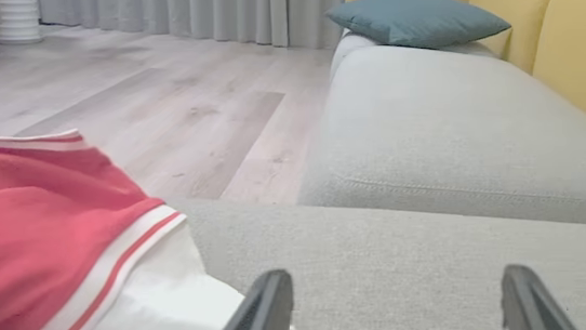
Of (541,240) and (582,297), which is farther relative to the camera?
(541,240)

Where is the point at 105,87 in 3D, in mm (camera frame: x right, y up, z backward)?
(-772, 316, -2463)

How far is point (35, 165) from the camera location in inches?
12.12

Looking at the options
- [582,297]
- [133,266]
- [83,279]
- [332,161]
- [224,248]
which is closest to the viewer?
[83,279]

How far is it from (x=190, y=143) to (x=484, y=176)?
4.258 feet

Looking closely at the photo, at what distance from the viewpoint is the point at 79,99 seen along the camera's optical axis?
227.2 cm

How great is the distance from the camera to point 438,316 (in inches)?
12.77

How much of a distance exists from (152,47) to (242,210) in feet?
10.333

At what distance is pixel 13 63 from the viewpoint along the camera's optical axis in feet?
9.281

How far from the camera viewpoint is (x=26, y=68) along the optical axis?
2.715 m

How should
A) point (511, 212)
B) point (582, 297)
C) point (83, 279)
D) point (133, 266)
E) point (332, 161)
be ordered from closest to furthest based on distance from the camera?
point (83, 279), point (133, 266), point (582, 297), point (511, 212), point (332, 161)

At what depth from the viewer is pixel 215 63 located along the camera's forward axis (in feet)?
10.316

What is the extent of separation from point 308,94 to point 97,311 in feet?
7.608

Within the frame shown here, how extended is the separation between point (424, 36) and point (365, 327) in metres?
1.506

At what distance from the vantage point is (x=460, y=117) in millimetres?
850

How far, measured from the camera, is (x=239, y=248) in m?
0.426

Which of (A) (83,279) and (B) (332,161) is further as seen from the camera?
(B) (332,161)

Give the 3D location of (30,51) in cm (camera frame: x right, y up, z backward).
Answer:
(-134.1, 57.5, -311.8)

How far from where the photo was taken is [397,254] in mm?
407

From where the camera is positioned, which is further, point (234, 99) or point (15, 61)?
point (15, 61)

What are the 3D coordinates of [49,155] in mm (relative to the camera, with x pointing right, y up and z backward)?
(-132, 4, -320)

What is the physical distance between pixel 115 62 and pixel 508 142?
2607mm

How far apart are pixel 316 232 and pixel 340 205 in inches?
9.28
